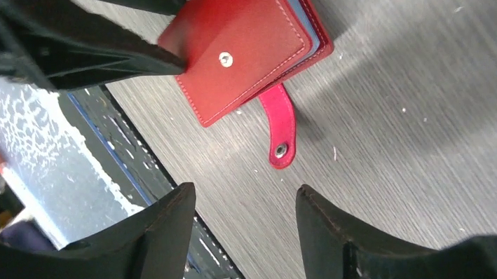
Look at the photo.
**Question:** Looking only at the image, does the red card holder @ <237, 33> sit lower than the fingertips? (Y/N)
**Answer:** N

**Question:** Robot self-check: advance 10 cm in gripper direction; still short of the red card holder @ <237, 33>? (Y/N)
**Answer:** N

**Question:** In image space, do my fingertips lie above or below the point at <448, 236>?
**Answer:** above

